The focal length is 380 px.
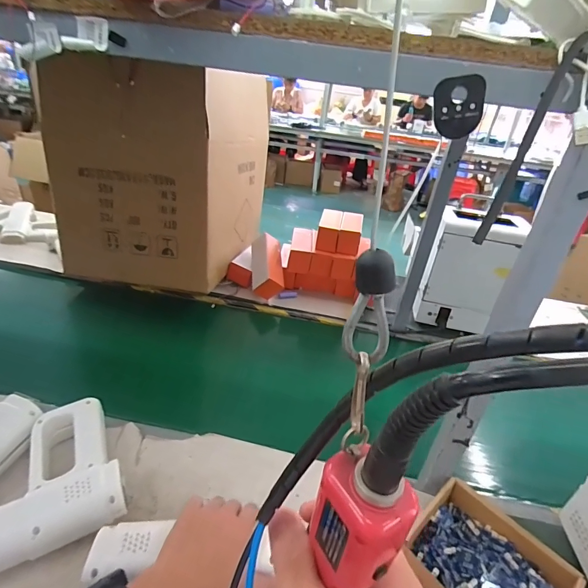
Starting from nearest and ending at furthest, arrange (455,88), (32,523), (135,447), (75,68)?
(455,88) → (32,523) → (135,447) → (75,68)

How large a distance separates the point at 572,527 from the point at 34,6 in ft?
2.88

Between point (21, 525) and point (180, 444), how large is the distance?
219mm

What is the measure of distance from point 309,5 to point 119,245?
0.74 metres

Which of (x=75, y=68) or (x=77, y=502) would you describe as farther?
(x=75, y=68)

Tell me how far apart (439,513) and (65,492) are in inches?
18.98

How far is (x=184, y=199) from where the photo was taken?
0.86m

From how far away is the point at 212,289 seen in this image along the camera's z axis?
95.5 centimetres

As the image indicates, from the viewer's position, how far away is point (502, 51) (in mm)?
330

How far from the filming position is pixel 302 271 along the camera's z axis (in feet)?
3.39

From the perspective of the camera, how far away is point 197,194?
0.85 m

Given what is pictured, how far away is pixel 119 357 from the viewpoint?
3.310ft

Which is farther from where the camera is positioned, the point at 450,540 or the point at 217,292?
the point at 217,292

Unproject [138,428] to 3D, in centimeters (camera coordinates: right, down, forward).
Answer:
(-24.6, 21.3, 60.6)

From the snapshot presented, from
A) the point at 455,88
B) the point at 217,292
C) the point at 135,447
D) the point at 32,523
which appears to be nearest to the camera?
the point at 455,88

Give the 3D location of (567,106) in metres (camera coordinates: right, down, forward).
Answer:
(0.242, -0.166, 0.339)

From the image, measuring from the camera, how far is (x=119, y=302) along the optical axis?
1056mm

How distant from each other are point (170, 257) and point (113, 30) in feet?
1.91

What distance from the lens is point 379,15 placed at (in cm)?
37.1

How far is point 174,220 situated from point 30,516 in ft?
2.01

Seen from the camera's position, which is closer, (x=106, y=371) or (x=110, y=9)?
(x=110, y=9)

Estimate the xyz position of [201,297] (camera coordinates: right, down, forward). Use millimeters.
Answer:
(-247, 8, 1018)

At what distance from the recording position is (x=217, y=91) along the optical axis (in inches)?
32.79
